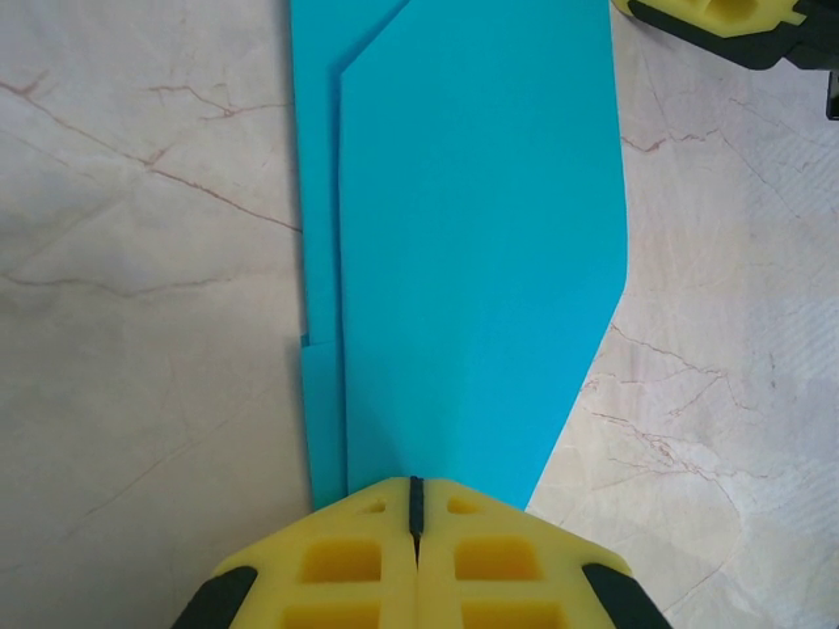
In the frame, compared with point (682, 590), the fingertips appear higher.
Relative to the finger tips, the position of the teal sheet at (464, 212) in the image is higher.
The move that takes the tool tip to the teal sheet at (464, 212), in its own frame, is 9mm right, 47mm up and 30mm forward.
